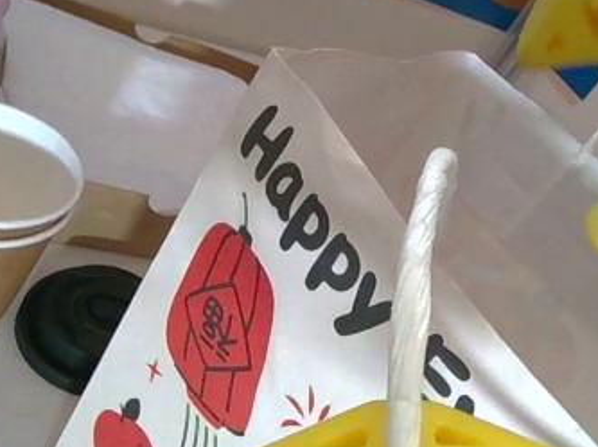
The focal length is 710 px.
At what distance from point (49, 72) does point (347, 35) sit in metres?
0.41

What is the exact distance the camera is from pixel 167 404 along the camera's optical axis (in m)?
0.24

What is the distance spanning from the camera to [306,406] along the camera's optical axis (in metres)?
0.20

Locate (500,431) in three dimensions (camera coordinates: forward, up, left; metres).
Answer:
(0.081, -0.024, -0.023)

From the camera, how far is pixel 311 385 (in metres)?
0.19

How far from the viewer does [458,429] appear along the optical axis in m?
0.08

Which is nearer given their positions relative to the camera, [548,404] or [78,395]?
[548,404]

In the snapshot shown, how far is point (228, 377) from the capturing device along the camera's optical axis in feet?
0.71

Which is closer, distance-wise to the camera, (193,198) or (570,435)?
(570,435)

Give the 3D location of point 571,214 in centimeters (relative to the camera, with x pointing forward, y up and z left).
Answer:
(25.2, 0.3, -10.1)

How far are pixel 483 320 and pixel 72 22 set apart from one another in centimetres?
48.2

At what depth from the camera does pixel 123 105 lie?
53.6cm

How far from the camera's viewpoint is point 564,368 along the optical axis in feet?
0.86

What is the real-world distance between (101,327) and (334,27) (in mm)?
513

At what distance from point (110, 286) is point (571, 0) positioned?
351mm

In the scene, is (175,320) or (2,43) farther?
(2,43)

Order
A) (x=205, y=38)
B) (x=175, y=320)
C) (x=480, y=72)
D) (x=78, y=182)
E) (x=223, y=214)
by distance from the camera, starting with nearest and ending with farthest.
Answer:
(x=223, y=214) < (x=175, y=320) < (x=480, y=72) < (x=78, y=182) < (x=205, y=38)

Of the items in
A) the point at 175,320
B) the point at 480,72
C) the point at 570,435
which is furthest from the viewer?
the point at 480,72

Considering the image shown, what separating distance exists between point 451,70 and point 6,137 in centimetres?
22.9

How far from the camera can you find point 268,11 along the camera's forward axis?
2.510 ft

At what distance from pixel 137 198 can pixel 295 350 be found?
0.910 ft

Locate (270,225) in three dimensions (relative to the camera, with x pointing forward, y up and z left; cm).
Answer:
(19.4, 0.0, 0.7)

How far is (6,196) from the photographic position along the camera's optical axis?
1.092ft
